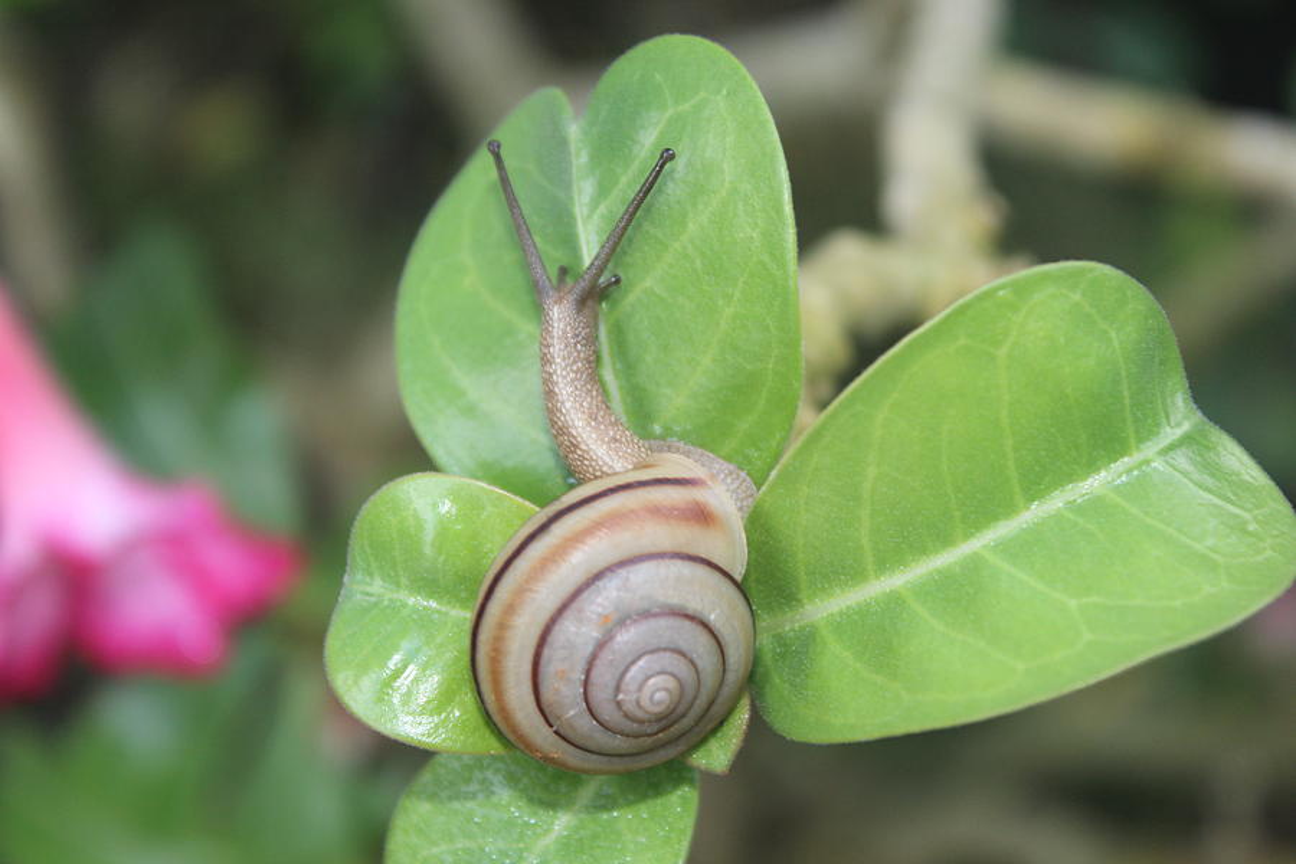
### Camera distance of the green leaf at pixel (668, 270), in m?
I'd say 0.14 m.

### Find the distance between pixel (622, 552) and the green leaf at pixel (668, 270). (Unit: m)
Around 0.02 m.

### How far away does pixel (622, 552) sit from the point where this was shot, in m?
The depth is 0.14 m.

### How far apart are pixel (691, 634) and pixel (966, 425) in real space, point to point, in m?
I get 0.02 m.

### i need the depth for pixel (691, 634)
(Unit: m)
It's roughly 0.13 m from the lens.

